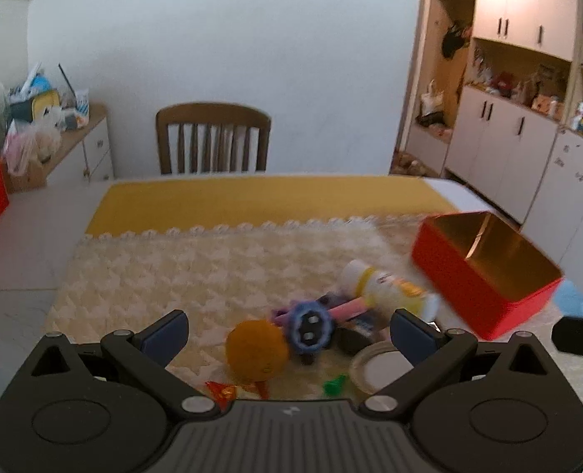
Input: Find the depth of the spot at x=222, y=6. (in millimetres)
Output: 889
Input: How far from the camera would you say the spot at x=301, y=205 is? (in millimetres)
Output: 522
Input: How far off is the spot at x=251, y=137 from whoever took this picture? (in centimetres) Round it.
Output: 110
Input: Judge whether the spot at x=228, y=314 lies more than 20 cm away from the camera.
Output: Yes.
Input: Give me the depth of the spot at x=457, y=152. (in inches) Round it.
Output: 94
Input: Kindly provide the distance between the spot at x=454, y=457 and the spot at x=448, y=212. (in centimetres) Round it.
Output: 61
